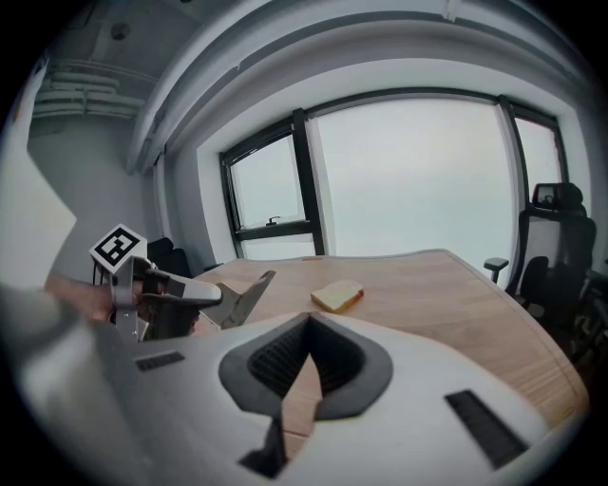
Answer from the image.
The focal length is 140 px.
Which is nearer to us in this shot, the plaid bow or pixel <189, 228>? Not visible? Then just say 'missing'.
missing
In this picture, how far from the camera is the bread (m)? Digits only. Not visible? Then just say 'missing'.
0.371
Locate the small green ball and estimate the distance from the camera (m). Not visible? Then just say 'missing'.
missing
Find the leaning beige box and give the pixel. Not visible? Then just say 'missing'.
missing
